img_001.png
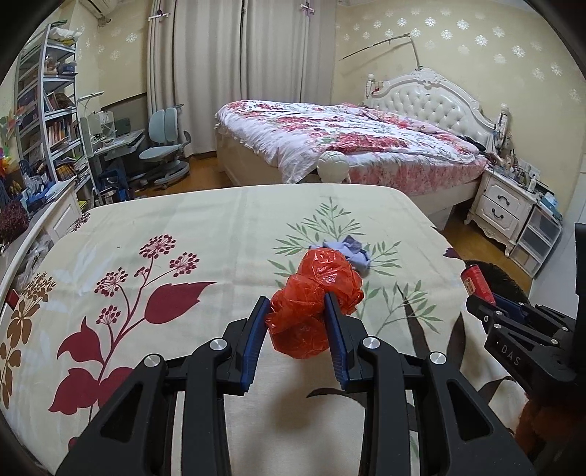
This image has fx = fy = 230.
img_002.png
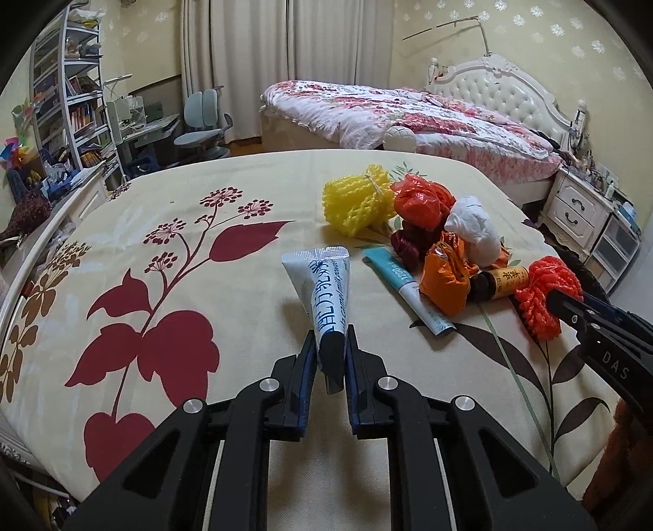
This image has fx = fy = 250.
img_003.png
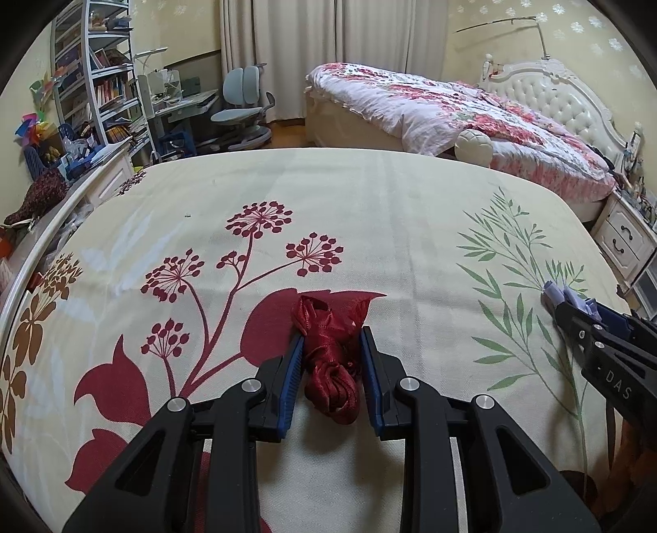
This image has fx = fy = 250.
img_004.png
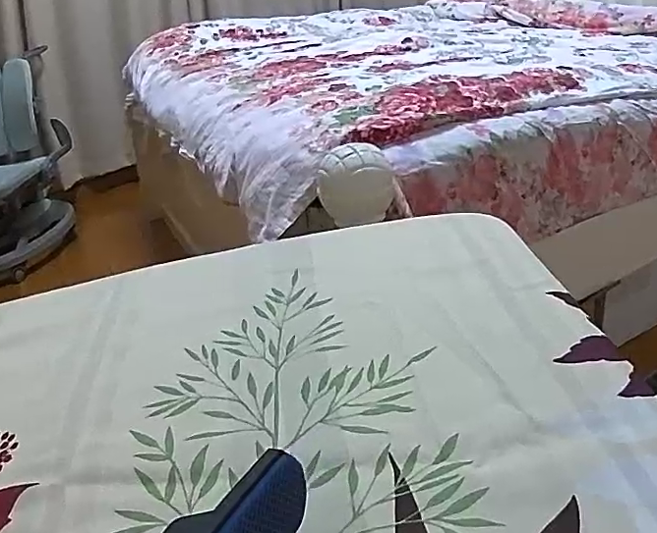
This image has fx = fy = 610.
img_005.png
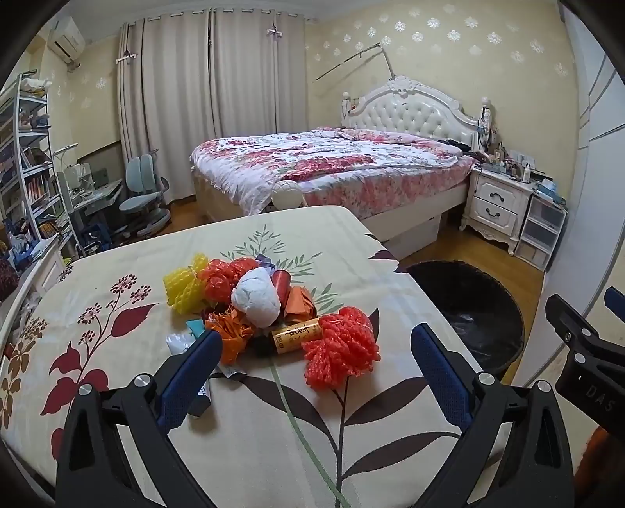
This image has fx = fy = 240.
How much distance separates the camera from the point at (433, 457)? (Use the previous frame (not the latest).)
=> Roughly 0.9 ft.
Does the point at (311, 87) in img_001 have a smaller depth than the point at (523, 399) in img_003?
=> Nope.
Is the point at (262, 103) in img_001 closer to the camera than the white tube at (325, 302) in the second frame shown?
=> Nope.
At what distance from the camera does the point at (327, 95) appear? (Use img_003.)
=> Roughly 3.6 ft.
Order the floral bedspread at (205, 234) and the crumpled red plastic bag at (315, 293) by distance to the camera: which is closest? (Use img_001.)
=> The crumpled red plastic bag.
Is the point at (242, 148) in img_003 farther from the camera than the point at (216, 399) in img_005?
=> Yep.
